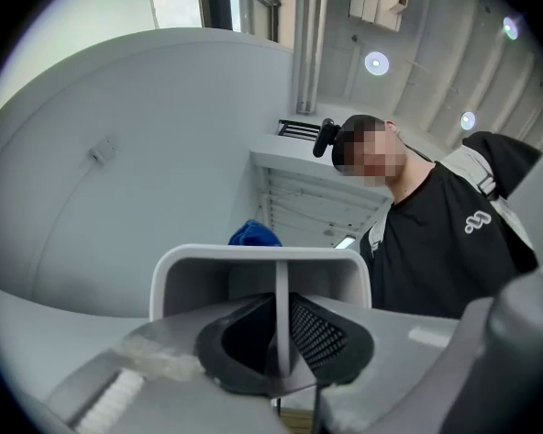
Input: Tell me which of the spot at 193,230 and the spot at 193,166 sits nearer to the lens.
Output: The spot at 193,166.
Input: Say whether the spot at 320,162 sits closer to the lens than the spot at 169,226 does. True or false?
Output: False.
Input: please estimate depth for the spot at 347,112
Output: About 221 centimeters.
Input: Is it more than 100 centimeters from the camera to the spot at 284,192? True or false?
Output: True.
Input: If I'm looking through this camera, how far away is the spot at 290,195?
Output: About 211 centimeters.
Input: Estimate the distance that separates the spot at 284,192 and the spot at 193,166.
Output: About 149 centimeters.
